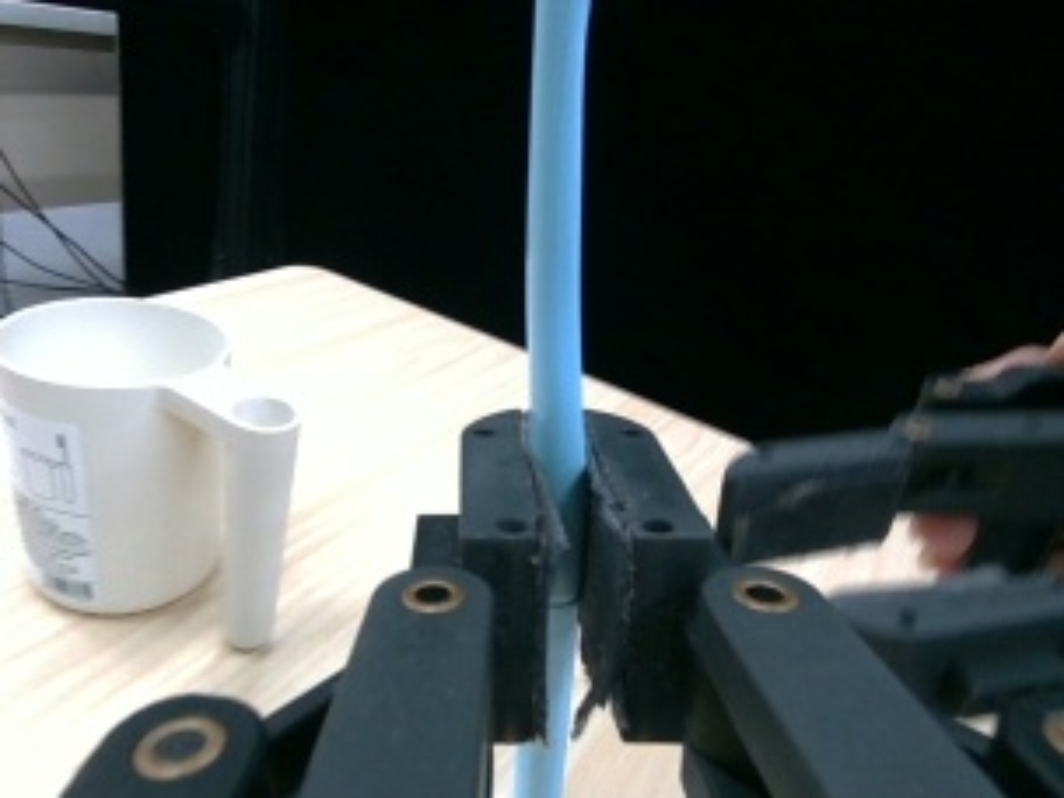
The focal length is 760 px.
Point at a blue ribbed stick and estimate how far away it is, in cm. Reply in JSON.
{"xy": [554, 190], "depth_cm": 9.0}
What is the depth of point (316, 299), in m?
0.579
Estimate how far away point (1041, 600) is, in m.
0.103
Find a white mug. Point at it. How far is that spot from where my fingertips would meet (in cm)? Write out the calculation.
Where the fingertips would meet: at (554, 470), depth: about 11.4 cm
White mug: at (152, 446), depth: about 24.2 cm
Ahead = object depth - fingertip depth = 24.2 - 11.4 = 12.8 cm
Right of the fingertips: about -11.7 cm
Down from the fingertips: about 0.1 cm
Straight-line distance = sqrt(ahead^2 + right^2 + down^2) = sqrt(12.8^2 + (-11.7)^2 + 0.1^2) = 17.3 cm
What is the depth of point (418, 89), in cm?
108.8
